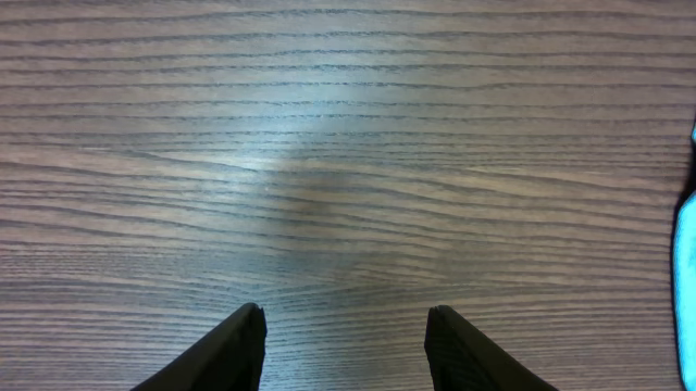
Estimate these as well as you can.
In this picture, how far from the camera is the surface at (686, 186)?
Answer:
~9 in
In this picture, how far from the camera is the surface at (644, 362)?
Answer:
~9 in
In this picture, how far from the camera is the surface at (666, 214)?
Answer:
~9 in
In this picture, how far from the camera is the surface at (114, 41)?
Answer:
~7 in
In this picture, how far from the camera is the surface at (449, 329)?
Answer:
~3 in
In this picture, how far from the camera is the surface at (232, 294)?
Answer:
~8 in
